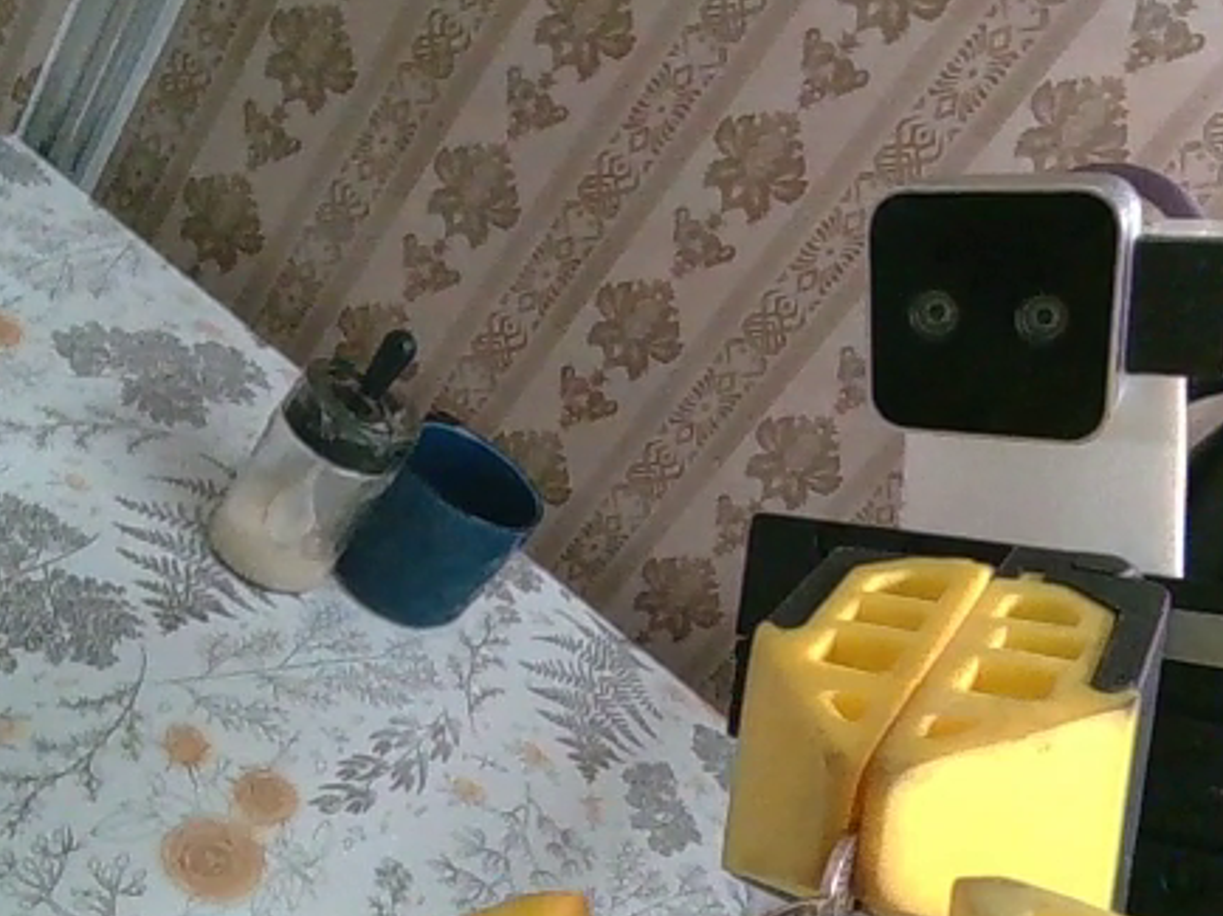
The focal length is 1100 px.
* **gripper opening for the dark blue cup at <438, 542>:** 72 mm
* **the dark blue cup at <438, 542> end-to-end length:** 114 mm
